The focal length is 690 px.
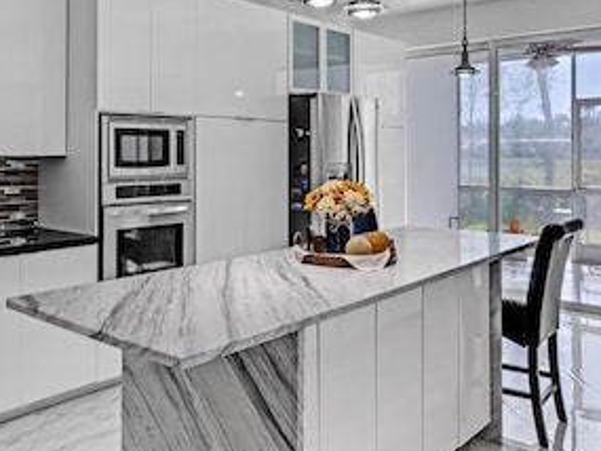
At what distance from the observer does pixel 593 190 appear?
574 centimetres

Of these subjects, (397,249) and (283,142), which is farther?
(283,142)

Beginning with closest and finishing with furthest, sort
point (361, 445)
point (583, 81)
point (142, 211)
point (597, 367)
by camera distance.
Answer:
point (361, 445) < point (142, 211) < point (597, 367) < point (583, 81)

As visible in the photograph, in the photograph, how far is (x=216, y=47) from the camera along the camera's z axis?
4120mm

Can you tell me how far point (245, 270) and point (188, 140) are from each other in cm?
168

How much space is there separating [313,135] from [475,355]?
2068mm

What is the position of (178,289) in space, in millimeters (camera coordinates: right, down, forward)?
(-388, 198, 2158)

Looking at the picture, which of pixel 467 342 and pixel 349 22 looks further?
pixel 349 22

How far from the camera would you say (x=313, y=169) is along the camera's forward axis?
469 cm

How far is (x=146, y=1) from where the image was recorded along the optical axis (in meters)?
3.64

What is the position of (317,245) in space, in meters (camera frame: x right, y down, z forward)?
(0.05, 0.07, 2.64)

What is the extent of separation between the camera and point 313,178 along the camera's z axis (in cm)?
469

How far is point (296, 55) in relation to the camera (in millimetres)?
4804

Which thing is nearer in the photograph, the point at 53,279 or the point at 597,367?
the point at 53,279

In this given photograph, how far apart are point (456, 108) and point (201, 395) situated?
4.82 m

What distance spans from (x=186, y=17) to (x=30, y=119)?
1107 millimetres

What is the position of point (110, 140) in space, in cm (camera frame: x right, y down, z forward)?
(-100, -45, 352)

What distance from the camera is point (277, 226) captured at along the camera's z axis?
4716mm

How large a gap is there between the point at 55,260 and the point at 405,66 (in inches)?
146

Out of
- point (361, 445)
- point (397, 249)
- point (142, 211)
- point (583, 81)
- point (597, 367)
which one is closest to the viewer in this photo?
point (361, 445)

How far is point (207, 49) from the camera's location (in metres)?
4.06

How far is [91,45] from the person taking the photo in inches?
135

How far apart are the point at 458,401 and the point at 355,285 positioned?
1.00m
